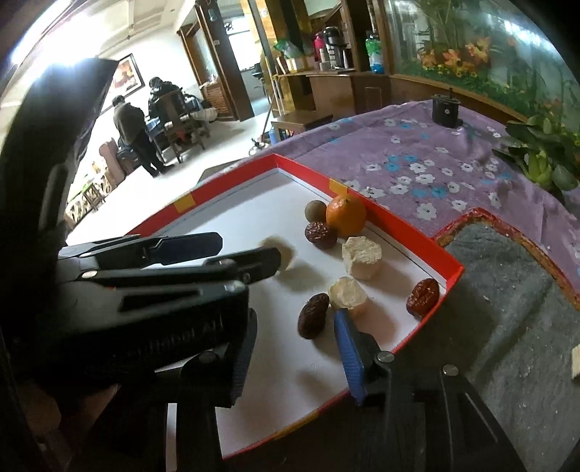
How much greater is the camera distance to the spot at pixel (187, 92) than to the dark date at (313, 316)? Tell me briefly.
by 2.9 meters
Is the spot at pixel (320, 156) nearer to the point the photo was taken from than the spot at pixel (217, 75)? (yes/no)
yes
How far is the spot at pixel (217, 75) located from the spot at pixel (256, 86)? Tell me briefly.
They're about 0.7 meters apart.
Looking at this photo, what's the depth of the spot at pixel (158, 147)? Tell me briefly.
Roughly 2.5 meters from the viewpoint.
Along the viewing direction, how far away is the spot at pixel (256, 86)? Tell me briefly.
The depth is 3.0 meters.
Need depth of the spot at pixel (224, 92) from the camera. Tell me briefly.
Depth: 2.7 meters.
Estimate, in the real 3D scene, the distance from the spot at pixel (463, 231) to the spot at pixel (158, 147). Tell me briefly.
Estimated: 3.5 meters.
